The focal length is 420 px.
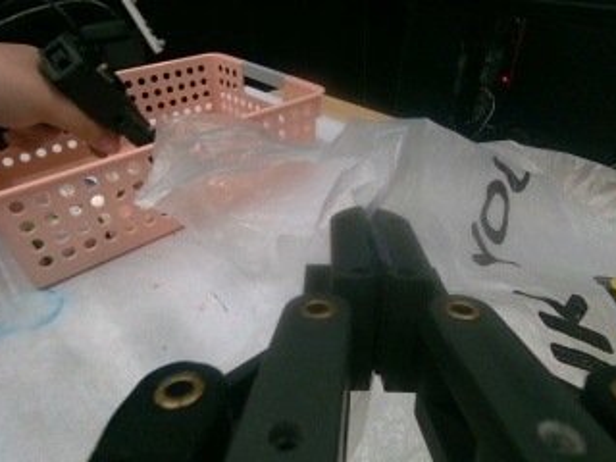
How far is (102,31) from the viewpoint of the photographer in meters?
0.331

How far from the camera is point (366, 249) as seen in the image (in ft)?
0.296

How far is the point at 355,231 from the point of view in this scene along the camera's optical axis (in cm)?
9.8

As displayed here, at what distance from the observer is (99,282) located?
311 millimetres

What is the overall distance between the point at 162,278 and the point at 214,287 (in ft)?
0.137

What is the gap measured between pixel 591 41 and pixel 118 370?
1775mm

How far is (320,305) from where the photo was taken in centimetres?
7.4

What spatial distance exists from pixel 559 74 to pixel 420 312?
1.860 metres

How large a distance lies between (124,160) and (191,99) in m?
0.251

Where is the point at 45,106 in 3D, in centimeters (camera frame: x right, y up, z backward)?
(-19.3, 9.2, -31.9)

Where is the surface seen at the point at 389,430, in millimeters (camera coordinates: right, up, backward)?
(41, -99, -205)

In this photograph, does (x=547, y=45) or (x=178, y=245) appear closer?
(x=178, y=245)

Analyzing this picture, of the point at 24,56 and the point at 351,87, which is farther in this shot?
the point at 351,87

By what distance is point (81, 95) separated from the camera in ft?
1.075

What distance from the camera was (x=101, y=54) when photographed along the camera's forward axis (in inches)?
13.52

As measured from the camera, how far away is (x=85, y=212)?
11.69 inches

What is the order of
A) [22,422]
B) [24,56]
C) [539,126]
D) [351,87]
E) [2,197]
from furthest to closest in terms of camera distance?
[539,126]
[351,87]
[24,56]
[2,197]
[22,422]
